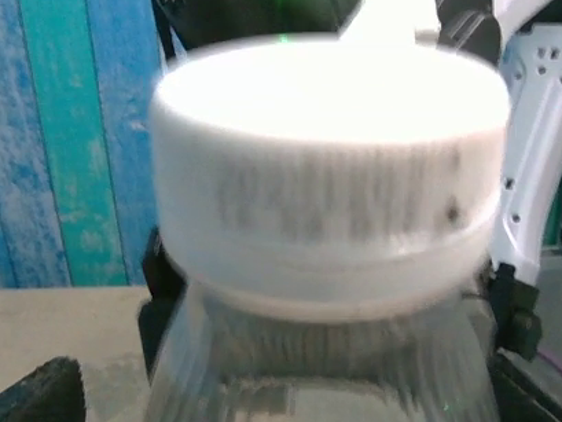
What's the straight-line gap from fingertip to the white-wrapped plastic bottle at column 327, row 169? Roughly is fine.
5 cm.
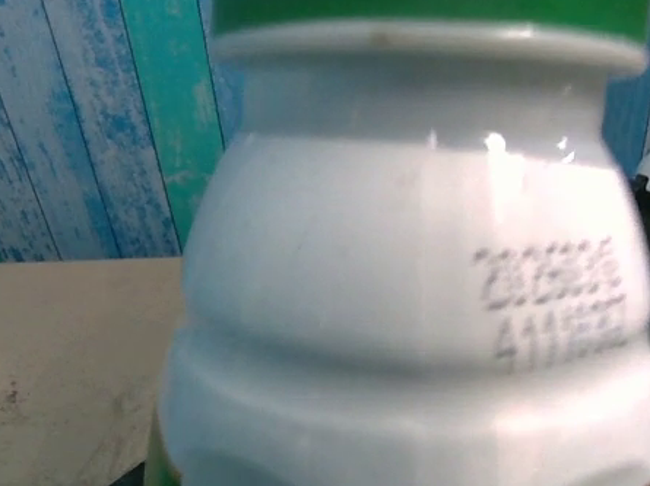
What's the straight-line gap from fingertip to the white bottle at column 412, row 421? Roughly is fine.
4 cm.
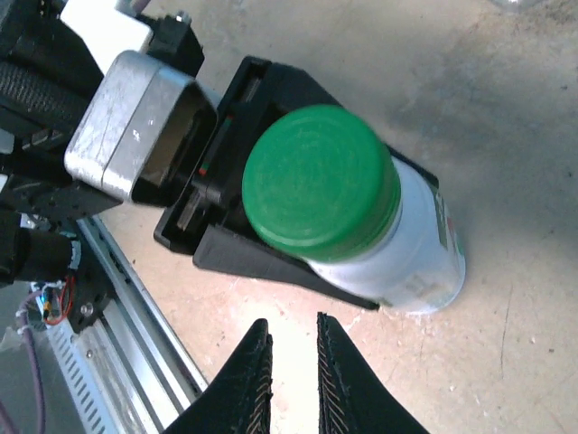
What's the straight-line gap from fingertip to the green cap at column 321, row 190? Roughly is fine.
4 cm.
